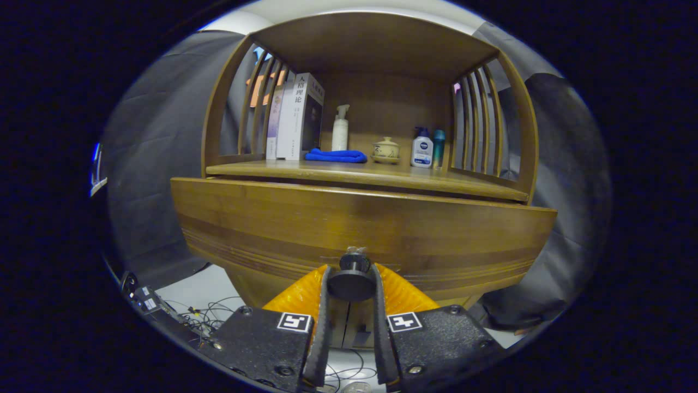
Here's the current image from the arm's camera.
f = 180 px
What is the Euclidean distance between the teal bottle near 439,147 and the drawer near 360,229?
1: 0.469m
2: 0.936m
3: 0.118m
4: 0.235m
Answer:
1: 0.469m
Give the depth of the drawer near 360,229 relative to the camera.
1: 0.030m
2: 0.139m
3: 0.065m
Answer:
2: 0.139m
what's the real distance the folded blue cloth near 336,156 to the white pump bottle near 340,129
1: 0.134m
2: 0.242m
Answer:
1: 0.134m
